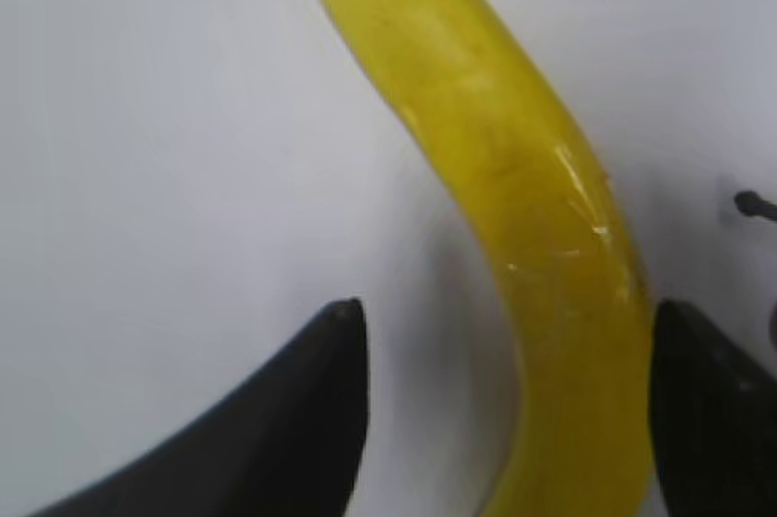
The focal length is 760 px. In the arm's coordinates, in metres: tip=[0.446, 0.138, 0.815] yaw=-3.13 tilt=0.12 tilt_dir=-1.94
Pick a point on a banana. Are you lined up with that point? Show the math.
Banana: at (493, 162)
Spot straight below the gripper: (505, 313)
Error right in the picture ~ -0.003 m
Error up in the picture ~ 0.027 m
Picture right, in the arm's axes = (cos(yaw), sin(yaw)) = (cos(-3.13), sin(-3.13)) = (-1.000, -0.012)
Picture up, in the arm's axes = (-sin(yaw), cos(yaw)) = (0.012, -1.000)
Move = error right * picture right + error up * picture up = -0.003 * (-1.000, -0.012) + 0.027 * (0.012, -1.000) = (0.003, -0.027) m
Target = tip + move = (0.446, 0.138) + (0.003, -0.027) = (0.449, 0.111) m
Length of the move = sqrt(0.003**2 + (-0.027)**2) = 0.027 m
Lined up (within 0.02 m)? 0.027 >= 0.02, so no
